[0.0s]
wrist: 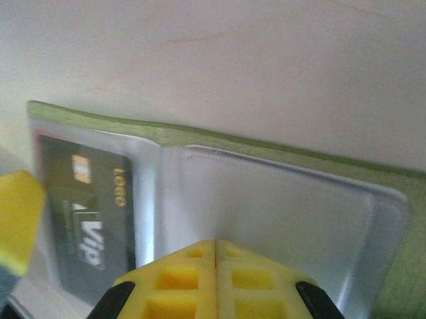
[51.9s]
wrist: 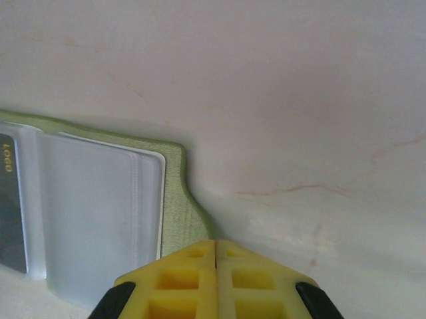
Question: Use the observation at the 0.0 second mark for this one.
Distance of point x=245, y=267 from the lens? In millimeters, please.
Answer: roughly 72 mm

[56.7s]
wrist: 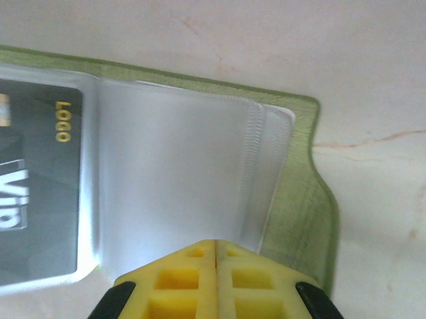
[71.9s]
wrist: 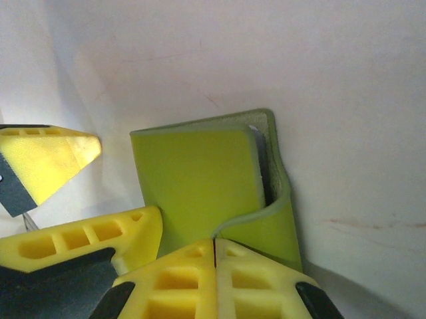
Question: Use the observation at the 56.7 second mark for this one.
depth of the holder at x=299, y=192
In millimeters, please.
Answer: roughly 96 mm

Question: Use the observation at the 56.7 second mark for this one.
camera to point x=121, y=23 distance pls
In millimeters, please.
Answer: roughly 102 mm

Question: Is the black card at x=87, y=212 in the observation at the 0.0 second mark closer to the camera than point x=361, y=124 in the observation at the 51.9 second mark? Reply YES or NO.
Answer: NO

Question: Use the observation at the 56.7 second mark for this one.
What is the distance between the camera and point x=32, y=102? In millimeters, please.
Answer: roughly 91 mm

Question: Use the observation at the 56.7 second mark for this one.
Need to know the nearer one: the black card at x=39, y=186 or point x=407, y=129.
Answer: point x=407, y=129

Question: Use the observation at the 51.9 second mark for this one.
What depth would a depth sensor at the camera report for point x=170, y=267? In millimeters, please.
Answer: roughly 72 mm

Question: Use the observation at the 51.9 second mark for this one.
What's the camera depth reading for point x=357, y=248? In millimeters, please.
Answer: roughly 106 mm

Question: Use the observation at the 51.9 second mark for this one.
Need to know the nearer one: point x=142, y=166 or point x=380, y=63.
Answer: point x=380, y=63

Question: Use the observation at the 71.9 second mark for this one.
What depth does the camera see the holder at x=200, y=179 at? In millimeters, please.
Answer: roughly 101 mm

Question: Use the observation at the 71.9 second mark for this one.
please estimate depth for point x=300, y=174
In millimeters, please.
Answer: roughly 85 mm

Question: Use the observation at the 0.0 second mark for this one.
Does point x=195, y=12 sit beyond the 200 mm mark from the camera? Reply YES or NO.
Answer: NO

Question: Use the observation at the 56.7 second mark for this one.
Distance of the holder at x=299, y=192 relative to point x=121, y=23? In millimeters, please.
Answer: roughly 95 mm

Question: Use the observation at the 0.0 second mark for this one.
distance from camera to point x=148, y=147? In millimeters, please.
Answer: roughly 99 mm

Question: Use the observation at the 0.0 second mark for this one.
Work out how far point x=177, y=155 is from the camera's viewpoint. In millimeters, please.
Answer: roughly 95 mm

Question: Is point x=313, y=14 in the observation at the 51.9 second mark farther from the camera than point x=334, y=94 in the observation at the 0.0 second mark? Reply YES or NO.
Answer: YES

